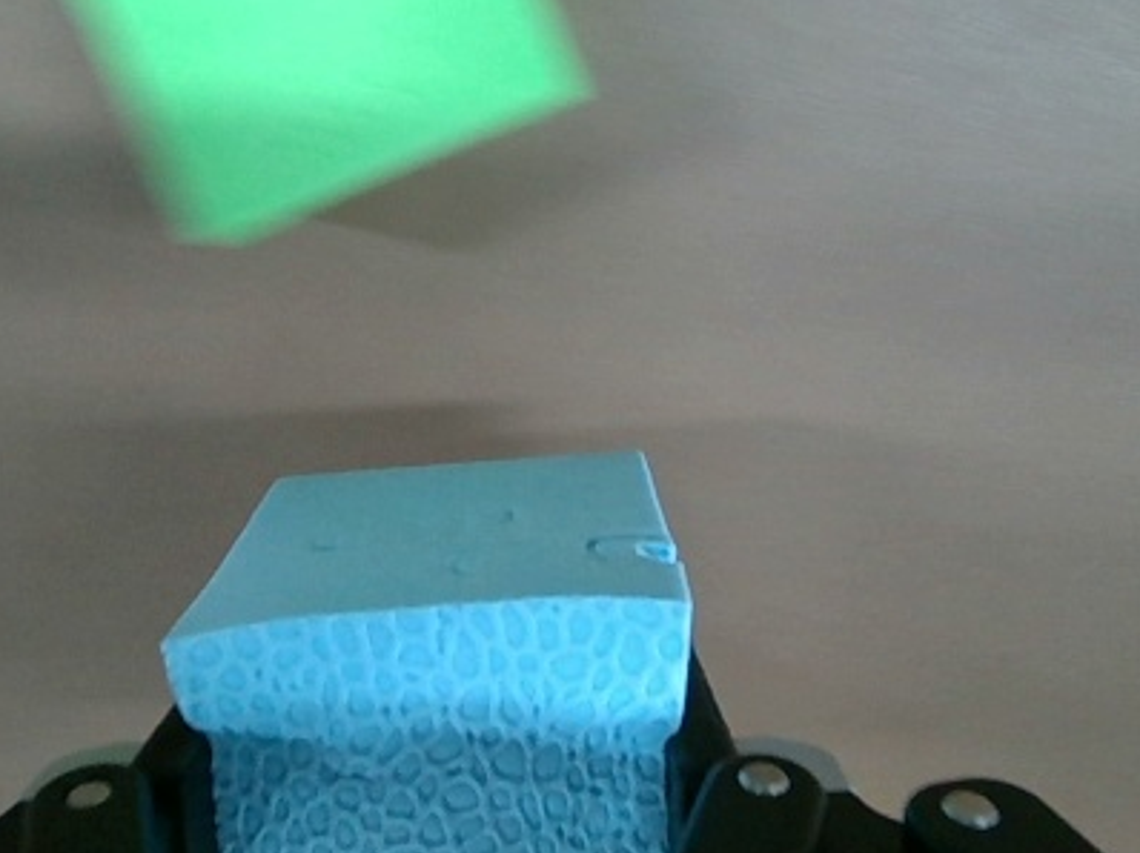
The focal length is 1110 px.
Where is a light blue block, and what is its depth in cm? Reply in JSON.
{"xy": [428, 662], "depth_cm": 12.2}
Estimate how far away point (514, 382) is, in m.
0.229
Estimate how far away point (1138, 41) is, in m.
0.216
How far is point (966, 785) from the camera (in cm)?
11.0
